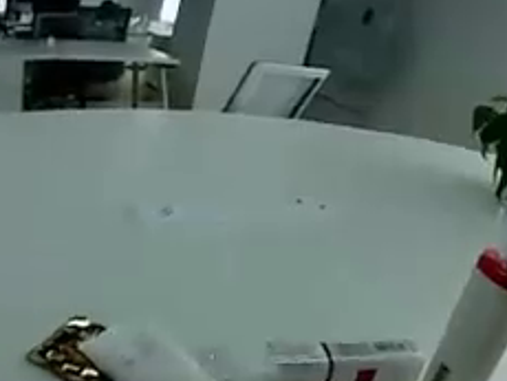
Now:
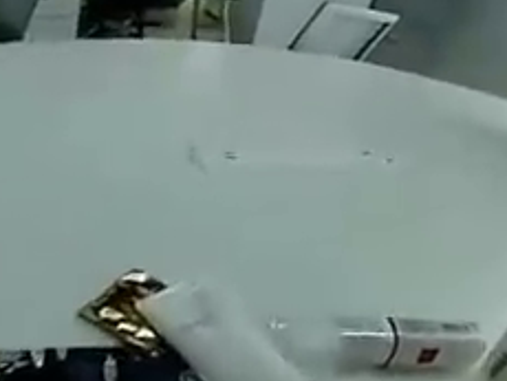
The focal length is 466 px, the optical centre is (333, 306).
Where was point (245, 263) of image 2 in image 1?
[182, 305]
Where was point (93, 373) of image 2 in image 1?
out of view
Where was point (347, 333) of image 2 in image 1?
[283, 361]
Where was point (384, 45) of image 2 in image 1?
[318, 102]
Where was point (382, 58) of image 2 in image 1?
[316, 115]
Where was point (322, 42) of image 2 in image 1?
[256, 103]
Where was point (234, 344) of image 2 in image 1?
[171, 374]
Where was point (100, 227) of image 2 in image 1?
[44, 280]
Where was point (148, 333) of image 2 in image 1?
[92, 372]
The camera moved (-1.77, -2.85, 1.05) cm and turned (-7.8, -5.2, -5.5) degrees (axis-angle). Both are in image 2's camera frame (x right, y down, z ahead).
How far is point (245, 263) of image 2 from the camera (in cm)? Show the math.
Match in image 1: (182, 305)
Lens distortion: too large to triangulate
Estimated depth ~ 38.0 cm
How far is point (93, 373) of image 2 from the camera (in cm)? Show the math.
Match in image 1: out of view, so can't triangulate
Estimated depth ~ 25.8 cm
